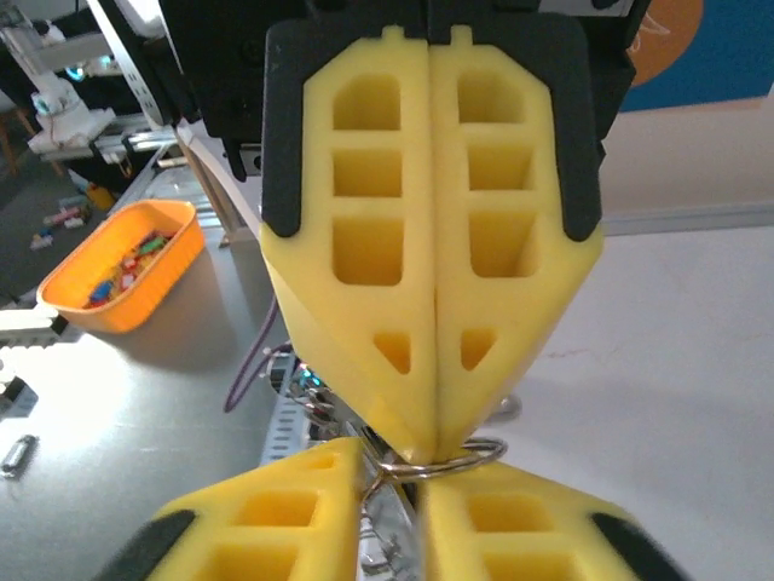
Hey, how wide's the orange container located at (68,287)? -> ~0.247 m.
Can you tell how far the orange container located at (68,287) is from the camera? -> ~0.726 m.
